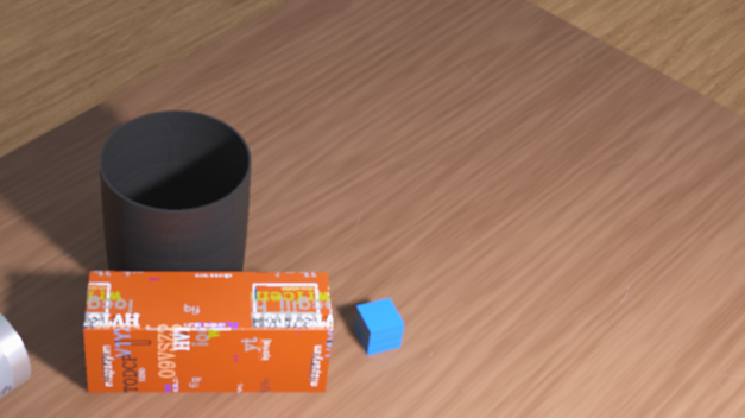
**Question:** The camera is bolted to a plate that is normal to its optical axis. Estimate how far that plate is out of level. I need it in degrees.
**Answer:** 46°

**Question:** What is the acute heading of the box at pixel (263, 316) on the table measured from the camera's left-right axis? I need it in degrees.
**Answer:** 5°

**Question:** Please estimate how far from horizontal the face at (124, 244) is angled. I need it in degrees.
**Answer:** 89°

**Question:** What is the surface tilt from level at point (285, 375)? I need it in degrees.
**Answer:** 90°

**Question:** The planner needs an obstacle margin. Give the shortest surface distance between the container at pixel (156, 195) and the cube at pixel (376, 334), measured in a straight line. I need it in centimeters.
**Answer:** 10.1 centimeters

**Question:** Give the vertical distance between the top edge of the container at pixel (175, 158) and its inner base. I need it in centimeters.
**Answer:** 11.7 centimeters

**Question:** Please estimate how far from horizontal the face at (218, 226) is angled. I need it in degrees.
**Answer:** 90°

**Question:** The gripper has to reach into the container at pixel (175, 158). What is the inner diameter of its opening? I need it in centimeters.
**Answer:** 11.3 centimeters

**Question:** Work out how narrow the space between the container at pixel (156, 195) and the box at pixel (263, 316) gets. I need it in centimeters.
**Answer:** 1.6 centimeters

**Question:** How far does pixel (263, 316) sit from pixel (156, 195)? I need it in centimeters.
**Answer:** 19.5 centimeters

